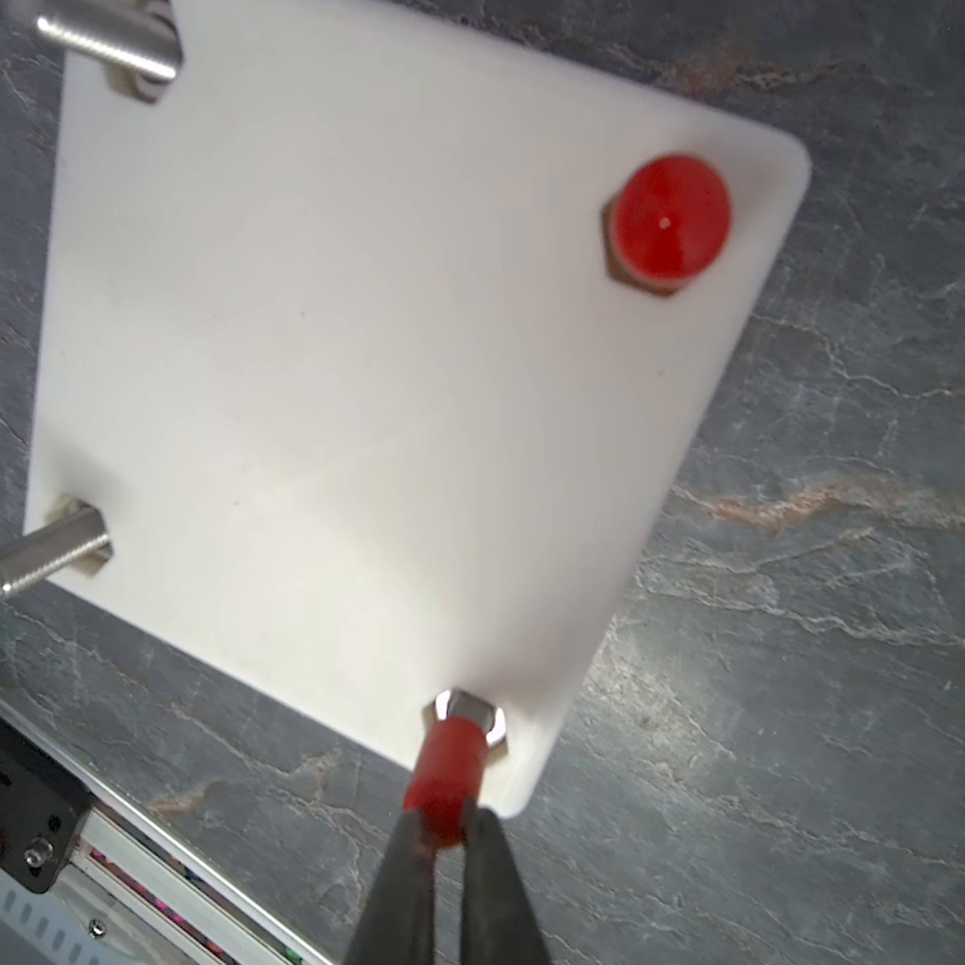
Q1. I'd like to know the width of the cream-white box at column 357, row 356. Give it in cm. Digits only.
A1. 10.7

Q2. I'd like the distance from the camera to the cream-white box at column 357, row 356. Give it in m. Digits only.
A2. 0.102

